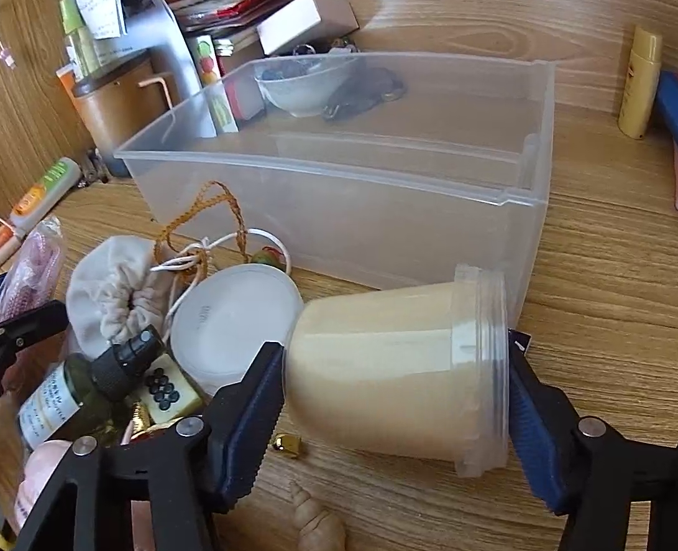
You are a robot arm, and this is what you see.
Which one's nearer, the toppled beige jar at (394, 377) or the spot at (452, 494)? the toppled beige jar at (394, 377)
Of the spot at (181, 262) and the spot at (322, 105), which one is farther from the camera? the spot at (322, 105)
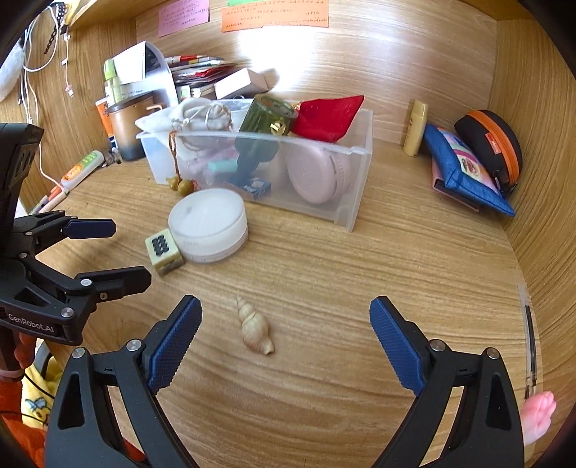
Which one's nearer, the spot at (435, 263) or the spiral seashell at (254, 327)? the spiral seashell at (254, 327)
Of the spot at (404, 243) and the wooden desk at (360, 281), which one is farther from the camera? the spot at (404, 243)
